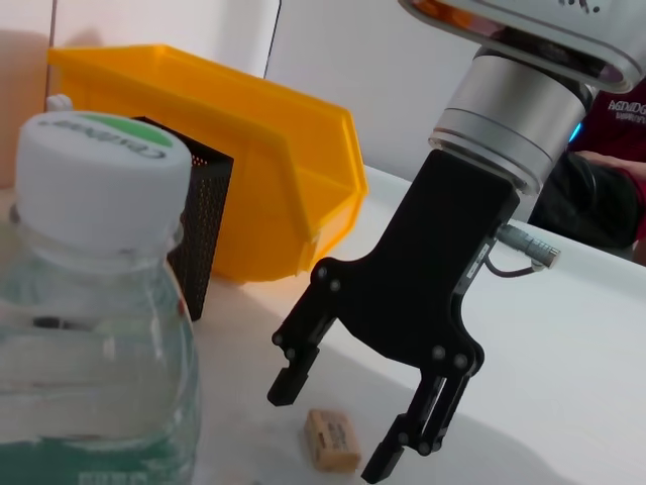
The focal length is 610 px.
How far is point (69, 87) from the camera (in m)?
0.428
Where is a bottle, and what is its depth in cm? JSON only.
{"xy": [84, 307], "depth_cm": 12.4}
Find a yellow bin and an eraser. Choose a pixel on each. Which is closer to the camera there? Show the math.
Yellow bin: pixel (299, 187), depth ~ 39.4 cm
Eraser: pixel (330, 434), depth ~ 31.0 cm
Compare the depths: 31.0 < 39.4
Closer: eraser
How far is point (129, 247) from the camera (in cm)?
12.0
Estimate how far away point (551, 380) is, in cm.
44.1
